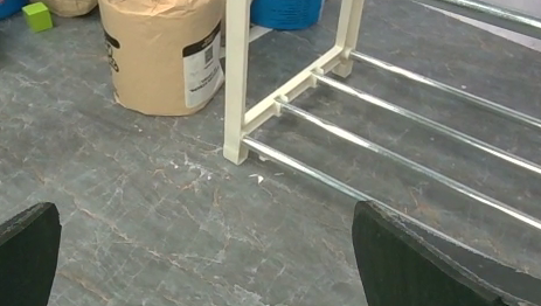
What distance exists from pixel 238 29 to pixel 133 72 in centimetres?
14.0

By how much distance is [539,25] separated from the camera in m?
0.242

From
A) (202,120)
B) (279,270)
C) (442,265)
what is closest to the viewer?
(442,265)

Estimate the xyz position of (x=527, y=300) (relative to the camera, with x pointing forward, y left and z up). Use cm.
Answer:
(8.0, -3.8, -2.2)

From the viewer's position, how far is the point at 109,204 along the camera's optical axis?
391 millimetres

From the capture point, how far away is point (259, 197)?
0.408 metres

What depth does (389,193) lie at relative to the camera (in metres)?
0.421

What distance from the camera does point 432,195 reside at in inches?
16.62

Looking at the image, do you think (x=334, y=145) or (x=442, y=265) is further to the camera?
(x=334, y=145)

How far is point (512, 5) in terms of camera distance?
0.619 metres

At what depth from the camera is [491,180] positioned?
17.28 inches

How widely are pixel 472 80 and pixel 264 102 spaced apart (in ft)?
0.780

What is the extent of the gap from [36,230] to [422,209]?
1.112ft

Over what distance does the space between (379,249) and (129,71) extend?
362 mm

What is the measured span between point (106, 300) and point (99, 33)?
36.5 centimetres

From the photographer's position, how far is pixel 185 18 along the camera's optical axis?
1.341 feet

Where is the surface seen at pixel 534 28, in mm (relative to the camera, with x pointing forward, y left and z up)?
(244, -119, 57)

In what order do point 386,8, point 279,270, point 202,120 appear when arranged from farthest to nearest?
point 386,8, point 202,120, point 279,270

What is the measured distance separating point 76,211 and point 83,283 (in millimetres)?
68

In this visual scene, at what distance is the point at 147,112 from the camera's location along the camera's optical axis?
47.1 cm

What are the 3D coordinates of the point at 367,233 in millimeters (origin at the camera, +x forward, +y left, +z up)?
(141, -26, -22)

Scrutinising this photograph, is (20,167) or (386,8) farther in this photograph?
(386,8)

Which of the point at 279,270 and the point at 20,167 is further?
the point at 20,167
